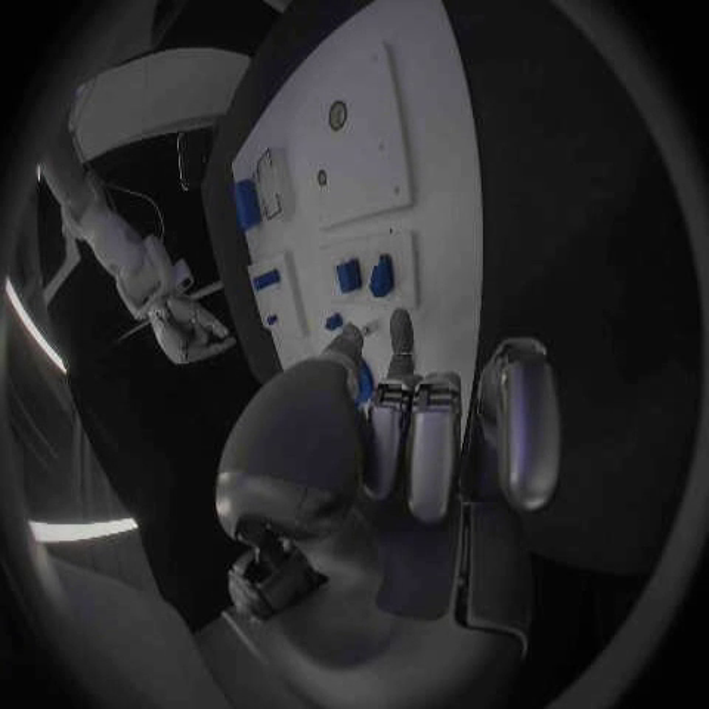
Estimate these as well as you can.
Prompt: Figure out whether the surface at (455,235) or the surface at (290,358) is nearer the camera.
Response: That's the surface at (455,235).

Prompt: Need depth of the board at (370,133) from the camera.
Response: Close to 12.1 cm.

Prompt: Is the surface at (442,347) at a shallower depth than the surface at (220,229)?
Response: Yes.

